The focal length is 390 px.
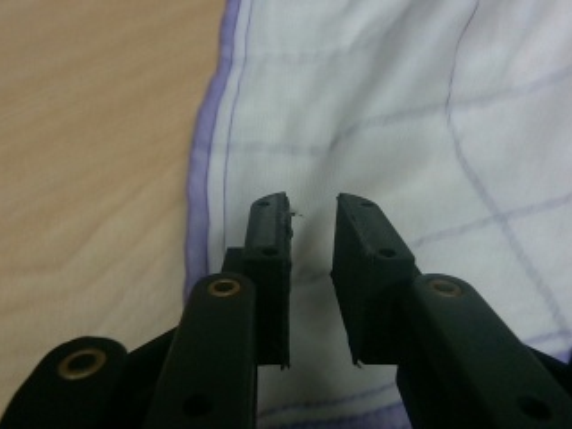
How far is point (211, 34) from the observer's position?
0.526 ft

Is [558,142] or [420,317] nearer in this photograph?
[420,317]

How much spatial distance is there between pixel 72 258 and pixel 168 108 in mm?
64

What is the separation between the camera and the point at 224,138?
0.139 metres

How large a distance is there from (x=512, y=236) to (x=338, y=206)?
6.1cm

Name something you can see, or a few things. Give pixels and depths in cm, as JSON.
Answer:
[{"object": "cloth", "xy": [433, 134], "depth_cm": 13.7}]

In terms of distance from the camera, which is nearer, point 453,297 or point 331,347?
point 453,297

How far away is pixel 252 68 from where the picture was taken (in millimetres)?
152

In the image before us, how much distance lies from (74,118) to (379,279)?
0.428ft

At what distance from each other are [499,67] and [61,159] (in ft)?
0.546

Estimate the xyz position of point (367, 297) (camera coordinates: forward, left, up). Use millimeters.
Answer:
(75, -16, -16)

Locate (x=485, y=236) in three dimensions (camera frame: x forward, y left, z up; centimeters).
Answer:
(12.1, -6.1, -0.7)

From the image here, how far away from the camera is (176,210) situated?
0.127m

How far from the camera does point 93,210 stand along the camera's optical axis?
0.421 ft

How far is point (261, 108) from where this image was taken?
0.144 meters

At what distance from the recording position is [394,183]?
0.424ft

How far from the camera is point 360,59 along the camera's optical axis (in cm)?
15.2
